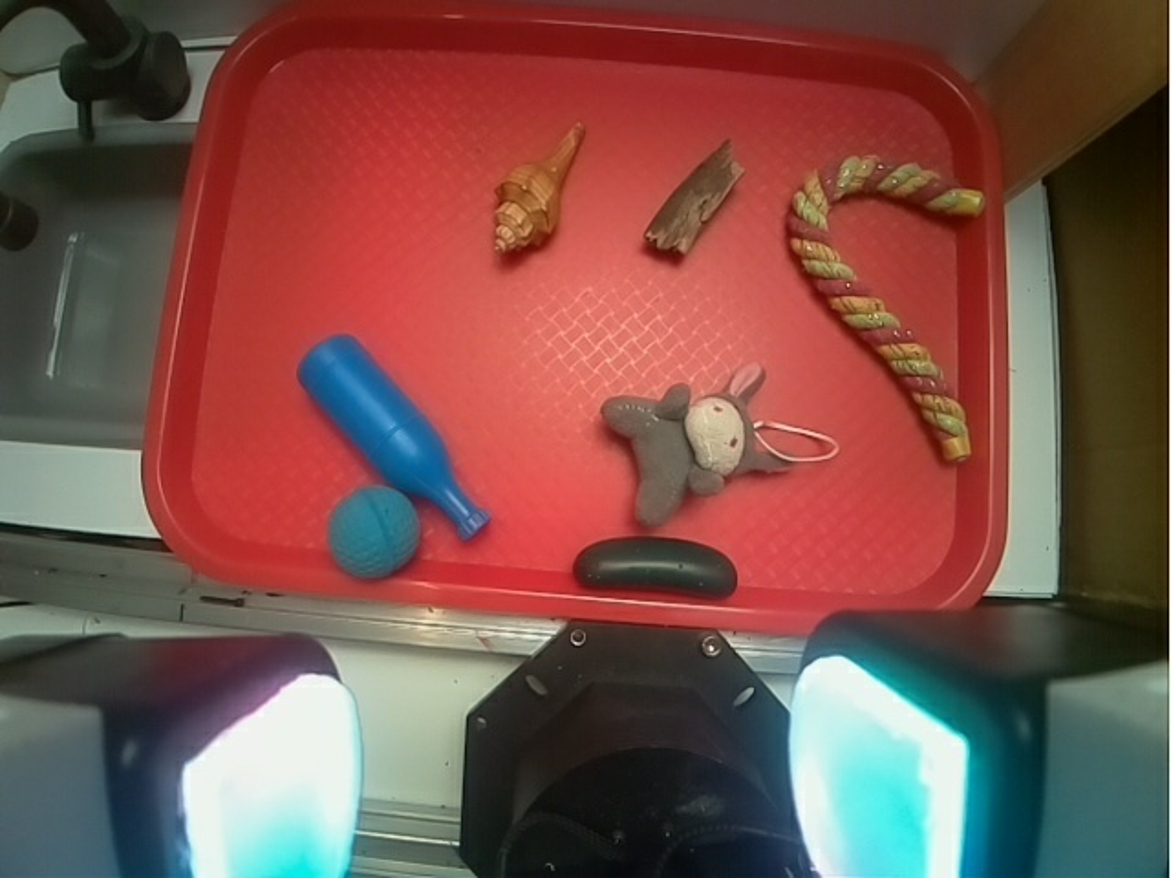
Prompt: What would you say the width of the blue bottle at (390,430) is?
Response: 32 mm

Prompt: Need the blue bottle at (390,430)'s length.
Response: 112 mm

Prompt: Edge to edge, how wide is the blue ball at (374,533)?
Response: 41 mm

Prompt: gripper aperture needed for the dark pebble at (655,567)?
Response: 23 mm

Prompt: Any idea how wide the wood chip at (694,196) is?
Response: 22 mm

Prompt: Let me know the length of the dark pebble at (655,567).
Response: 70 mm

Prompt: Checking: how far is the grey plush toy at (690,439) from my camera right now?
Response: 256 mm

